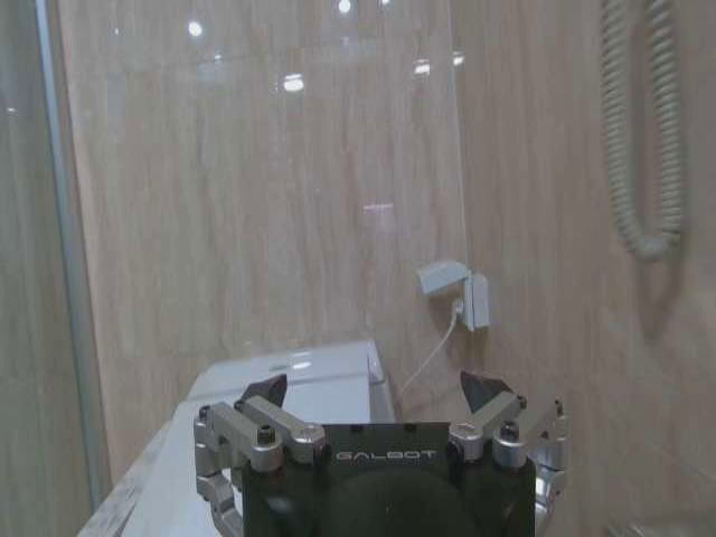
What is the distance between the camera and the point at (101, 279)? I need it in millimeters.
Estimated at 926 millimetres.

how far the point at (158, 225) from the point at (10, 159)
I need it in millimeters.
Around 332 millimetres, point to point.

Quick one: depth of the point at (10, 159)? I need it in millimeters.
Close to 842 millimetres.

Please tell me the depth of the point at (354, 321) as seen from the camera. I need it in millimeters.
Looks like 914 millimetres.

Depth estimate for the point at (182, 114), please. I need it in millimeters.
Depth: 916 millimetres.

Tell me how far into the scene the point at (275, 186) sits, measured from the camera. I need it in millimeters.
Its depth is about 913 millimetres.

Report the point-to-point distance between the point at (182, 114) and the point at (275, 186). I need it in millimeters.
Best guess: 276 millimetres.

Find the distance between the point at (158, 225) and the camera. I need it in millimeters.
Close to 920 millimetres.

